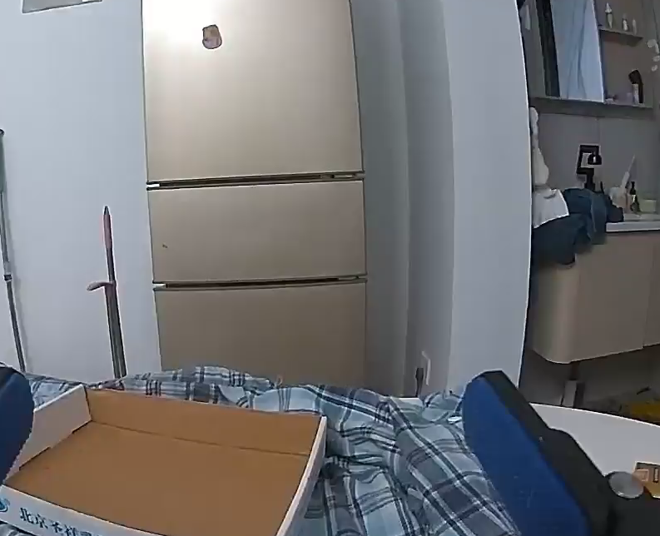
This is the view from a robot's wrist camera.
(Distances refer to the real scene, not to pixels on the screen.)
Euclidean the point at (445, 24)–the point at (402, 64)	0.43 meters.
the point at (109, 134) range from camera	1.59 meters.
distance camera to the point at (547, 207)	1.37 meters.
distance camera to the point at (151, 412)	0.44 meters.
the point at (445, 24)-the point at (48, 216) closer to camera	The point at (445, 24).
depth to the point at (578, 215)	1.33 meters.
